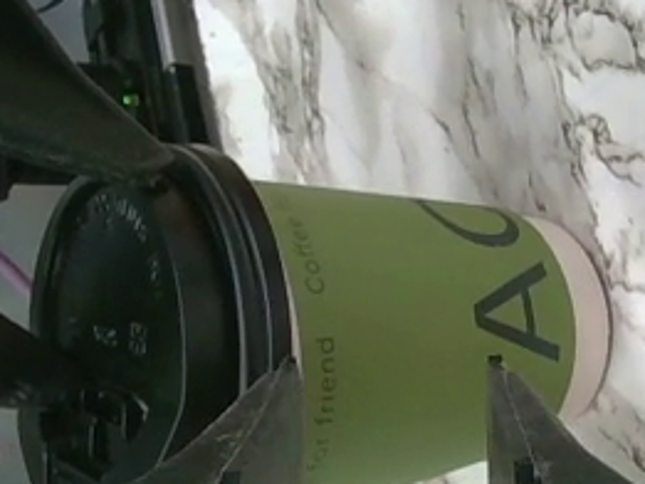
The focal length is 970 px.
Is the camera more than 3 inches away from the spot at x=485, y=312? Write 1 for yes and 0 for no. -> 1
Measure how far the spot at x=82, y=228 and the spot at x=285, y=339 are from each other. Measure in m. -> Approximately 0.060 meters
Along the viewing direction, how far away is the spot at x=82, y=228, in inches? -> Approximately 8.3 inches
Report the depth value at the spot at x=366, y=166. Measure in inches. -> Approximately 13.5 inches
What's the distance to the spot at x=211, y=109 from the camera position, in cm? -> Approximately 45.2 centimeters
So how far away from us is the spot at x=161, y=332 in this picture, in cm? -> Approximately 18.3 centimeters
